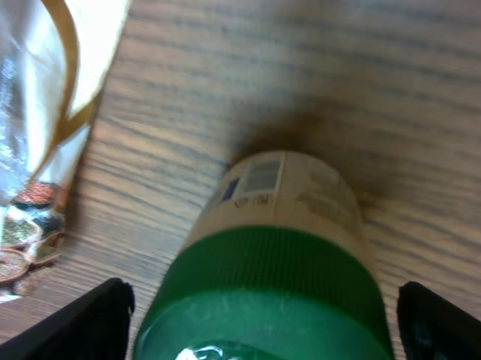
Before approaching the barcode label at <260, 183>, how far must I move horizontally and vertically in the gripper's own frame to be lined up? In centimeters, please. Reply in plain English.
The in-plane displacement from the gripper axis to the barcode label at <260, 183> amounts to 0.4 cm left and 2.5 cm up.
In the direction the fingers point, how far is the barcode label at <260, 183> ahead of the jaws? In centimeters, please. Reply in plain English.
The approach-axis offset between the TCP and the barcode label at <260, 183> is 2.4 cm.
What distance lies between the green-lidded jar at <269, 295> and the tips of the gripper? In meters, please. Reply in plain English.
The distance from the fingertips to the green-lidded jar at <269, 295> is 0.031 m.
